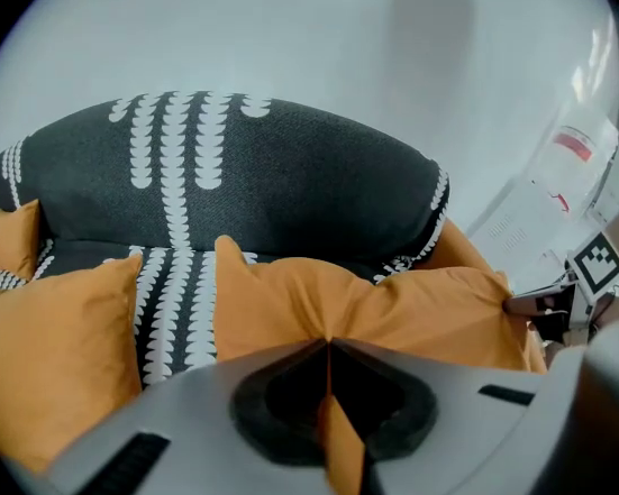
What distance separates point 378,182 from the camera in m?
0.319

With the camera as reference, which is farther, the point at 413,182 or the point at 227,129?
the point at 413,182

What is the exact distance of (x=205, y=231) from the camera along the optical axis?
0.302 m

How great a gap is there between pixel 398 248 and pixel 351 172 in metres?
0.250

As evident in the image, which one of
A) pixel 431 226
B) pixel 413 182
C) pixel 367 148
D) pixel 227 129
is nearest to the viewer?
pixel 227 129

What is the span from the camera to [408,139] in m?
0.322

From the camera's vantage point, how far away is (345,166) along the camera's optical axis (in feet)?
0.961

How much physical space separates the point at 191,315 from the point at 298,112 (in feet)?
1.193

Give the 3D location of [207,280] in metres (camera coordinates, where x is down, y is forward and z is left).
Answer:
(0.056, 0.279, 0.184)

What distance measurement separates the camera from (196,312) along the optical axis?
0.229 m

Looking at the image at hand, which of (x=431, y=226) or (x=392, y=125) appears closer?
(x=392, y=125)

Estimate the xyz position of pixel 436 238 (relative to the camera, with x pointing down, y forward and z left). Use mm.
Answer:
(-28, 374, -330)

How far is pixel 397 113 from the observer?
280 mm

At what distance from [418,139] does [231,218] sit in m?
0.446

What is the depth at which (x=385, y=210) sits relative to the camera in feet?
1.164

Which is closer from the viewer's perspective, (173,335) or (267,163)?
(173,335)

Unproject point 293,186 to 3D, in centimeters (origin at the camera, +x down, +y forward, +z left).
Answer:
(-10.8, 29.4, 2.9)

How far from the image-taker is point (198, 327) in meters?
0.213

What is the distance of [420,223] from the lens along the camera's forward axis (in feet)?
1.271

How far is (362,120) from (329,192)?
169mm

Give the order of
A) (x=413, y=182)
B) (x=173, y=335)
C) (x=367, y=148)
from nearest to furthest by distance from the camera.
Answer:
1. (x=173, y=335)
2. (x=367, y=148)
3. (x=413, y=182)

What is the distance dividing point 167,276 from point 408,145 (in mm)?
567

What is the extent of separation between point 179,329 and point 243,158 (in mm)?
279
